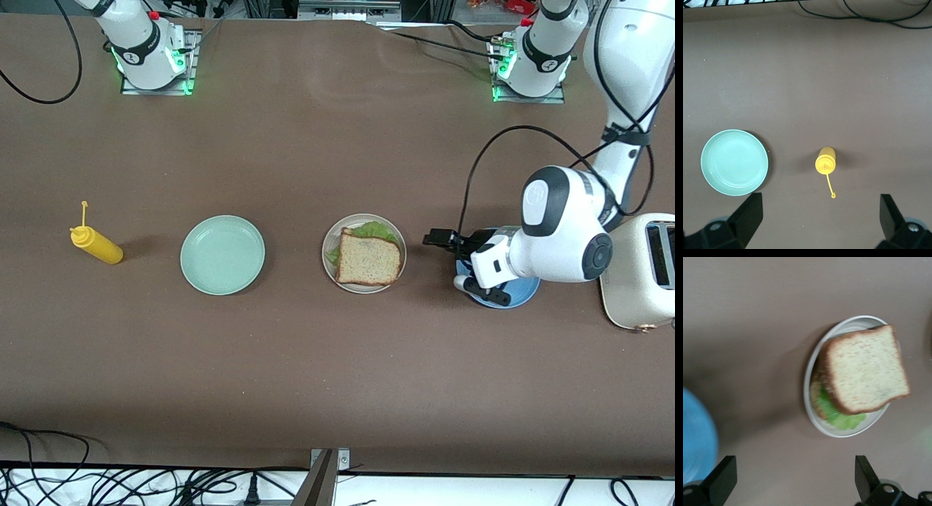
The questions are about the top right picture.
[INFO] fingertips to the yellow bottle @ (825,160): 29.7 cm
